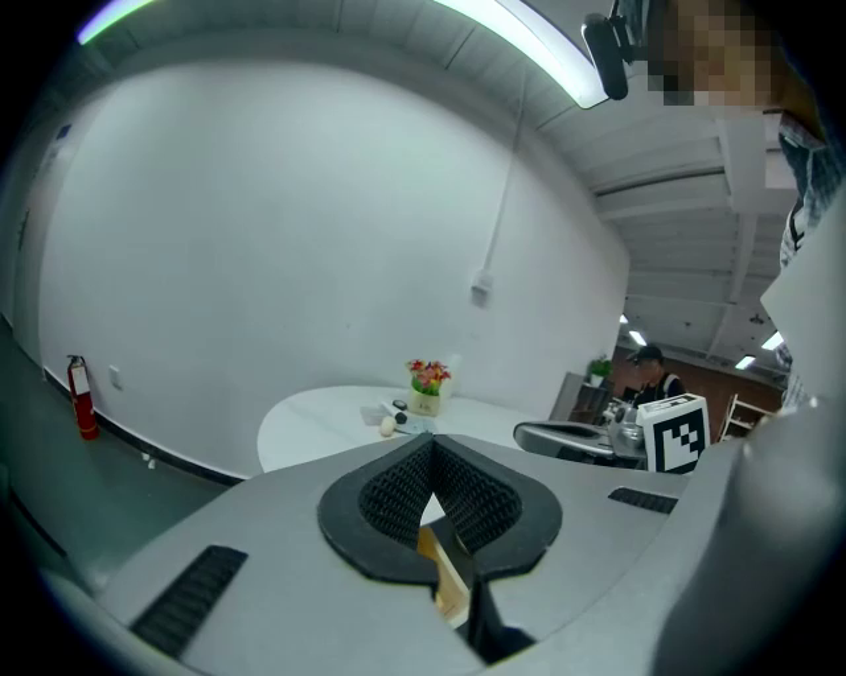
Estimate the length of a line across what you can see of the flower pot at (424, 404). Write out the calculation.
Physical size ≈ 11.3 cm
Edge pixels: (408, 400), (439, 408)
Apparent size = √((439 - 408)² + (408 - 400)²) = 32 px
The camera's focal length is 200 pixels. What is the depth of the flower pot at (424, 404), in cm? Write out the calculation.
Depth = focal length · physical size / apparent size = 200 · 11.3 / 32 = 70.6 cm
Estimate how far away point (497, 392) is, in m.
1.058
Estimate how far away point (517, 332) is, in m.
1.041
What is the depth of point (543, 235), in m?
1.012
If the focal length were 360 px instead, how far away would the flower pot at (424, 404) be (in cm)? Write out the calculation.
Depth = focal length · physical size / apparent size = 360 · 11.3 / 32 = 127.1 cm
